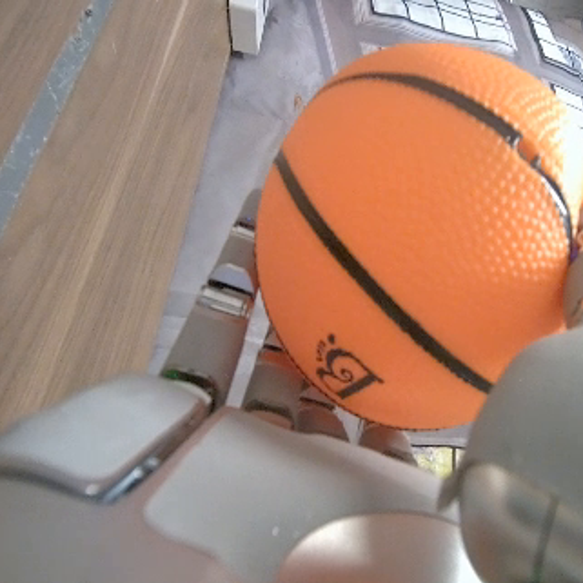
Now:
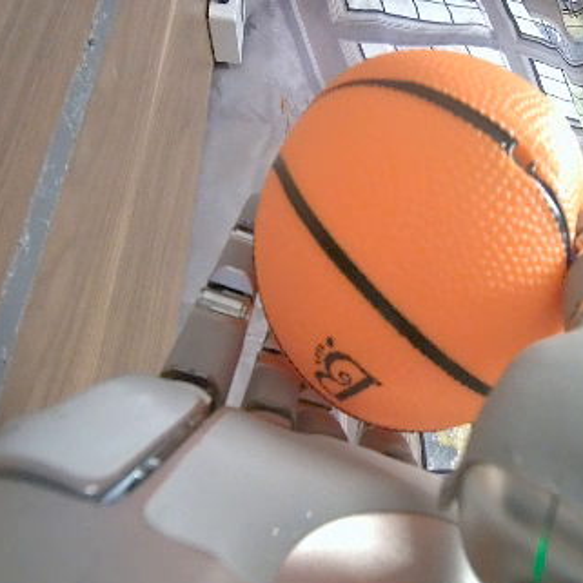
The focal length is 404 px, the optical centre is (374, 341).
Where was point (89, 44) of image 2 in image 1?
[87, 15]
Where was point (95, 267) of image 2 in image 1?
[69, 247]
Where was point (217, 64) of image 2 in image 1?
[233, 53]
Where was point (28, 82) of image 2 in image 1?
[7, 46]
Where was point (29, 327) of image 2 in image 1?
out of view
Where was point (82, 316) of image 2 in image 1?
[49, 297]
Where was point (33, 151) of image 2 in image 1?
[6, 119]
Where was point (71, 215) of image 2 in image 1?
[46, 190]
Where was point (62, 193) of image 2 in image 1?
[38, 166]
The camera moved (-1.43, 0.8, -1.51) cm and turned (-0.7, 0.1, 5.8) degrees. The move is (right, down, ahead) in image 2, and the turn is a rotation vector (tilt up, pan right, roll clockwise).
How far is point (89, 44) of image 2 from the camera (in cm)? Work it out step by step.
Same point in image 1: (87, 15)
Lens distortion: small, but non-square pixels can throw off triangulation
Depth by eye ≈ 30.0 cm
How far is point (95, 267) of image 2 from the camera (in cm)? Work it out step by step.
Same point in image 1: (69, 247)
Lens distortion: small, but non-square pixels can throw off triangulation
Depth by eye ≈ 30.6 cm
